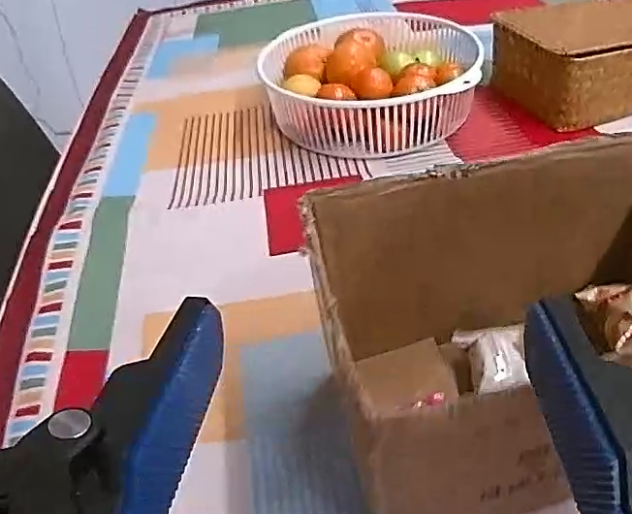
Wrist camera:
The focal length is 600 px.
[request] Distance of the surface at (306, 120) from the lens?
[reply] Approximately 60.1 cm.
[request] Depth estimate for the surface at (367, 427), please.
[reply] Approximately 21.5 cm.
[request] Could you figure out which of the surface at (48, 104) and the surface at (205, 75) is farther away?
[reply] The surface at (48, 104).
[request] What distance separates the surface at (164, 183) from the camera?
[reply] Approximately 62.0 cm.
[request] Give the 3D distance separating the surface at (205, 75) and the surface at (537, 417).
[reply] Approximately 73.9 cm.
[request] What depth does the camera see the surface at (537, 417) at?
[reply] Approximately 22.5 cm.
